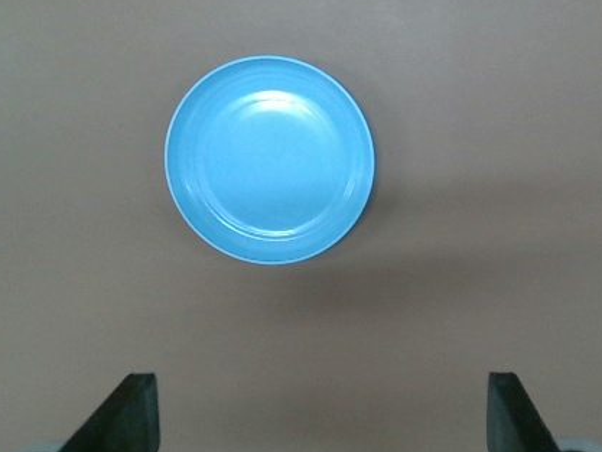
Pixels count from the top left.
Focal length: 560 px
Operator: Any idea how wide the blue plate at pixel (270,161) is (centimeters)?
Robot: 20 centimeters
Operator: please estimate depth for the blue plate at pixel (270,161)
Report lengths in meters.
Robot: 0.54 meters
